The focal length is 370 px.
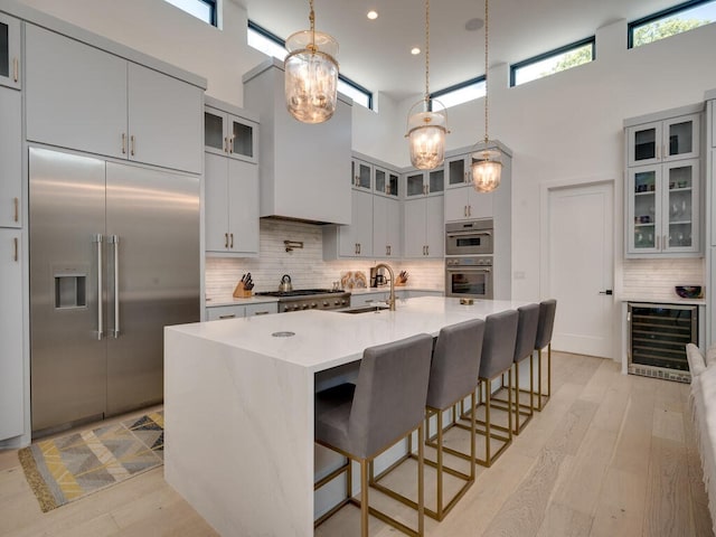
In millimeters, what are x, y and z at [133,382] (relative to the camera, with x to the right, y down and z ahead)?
(-1809, 916, 2955)

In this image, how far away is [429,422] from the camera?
2.52 m

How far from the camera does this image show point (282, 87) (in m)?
4.01

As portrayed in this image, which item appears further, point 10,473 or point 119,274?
point 119,274

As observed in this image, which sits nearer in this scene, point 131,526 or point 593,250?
point 131,526

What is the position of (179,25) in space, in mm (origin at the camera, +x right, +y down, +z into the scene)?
(-1891, -2578, 3883)

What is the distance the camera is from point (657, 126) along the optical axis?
4.11 metres

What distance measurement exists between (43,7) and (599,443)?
5.50 meters

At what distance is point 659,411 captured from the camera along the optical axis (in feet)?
10.2

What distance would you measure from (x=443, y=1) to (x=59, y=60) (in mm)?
3786

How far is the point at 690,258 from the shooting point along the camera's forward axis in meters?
4.18

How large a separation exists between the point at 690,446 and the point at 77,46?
509cm

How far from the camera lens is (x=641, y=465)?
7.40 ft

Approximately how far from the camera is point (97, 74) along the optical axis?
8.95 ft

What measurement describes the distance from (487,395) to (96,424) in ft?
9.39

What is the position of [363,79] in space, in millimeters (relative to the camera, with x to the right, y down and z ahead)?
(83, -3113, 6051)

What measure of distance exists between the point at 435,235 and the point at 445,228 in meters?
0.28

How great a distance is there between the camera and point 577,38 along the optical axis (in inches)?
195

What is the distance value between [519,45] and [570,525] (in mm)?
5590

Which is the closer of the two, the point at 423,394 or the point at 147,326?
the point at 423,394

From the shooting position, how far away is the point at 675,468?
87.5 inches

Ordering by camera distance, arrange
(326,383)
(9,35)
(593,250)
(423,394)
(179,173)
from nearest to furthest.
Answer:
1. (423,394)
2. (326,383)
3. (9,35)
4. (179,173)
5. (593,250)

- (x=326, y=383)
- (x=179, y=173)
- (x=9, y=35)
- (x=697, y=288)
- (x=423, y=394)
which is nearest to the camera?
(x=423, y=394)
